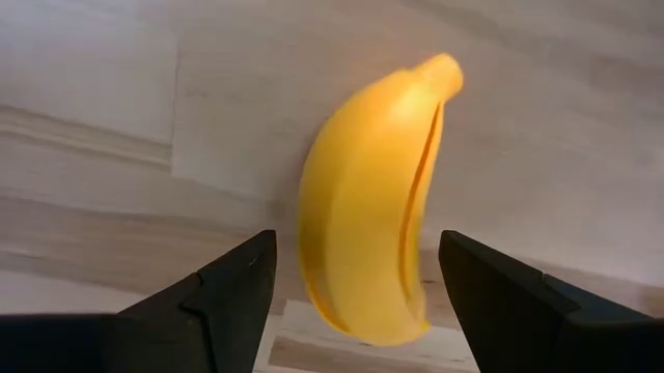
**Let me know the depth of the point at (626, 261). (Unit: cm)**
13.0 cm

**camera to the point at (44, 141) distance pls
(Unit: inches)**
4.0 in

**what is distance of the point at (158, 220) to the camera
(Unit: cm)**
11.7 cm

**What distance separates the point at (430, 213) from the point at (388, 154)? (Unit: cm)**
4.3 cm

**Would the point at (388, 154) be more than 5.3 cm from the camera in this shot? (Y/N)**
Y

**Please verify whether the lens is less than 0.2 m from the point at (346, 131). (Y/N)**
Y

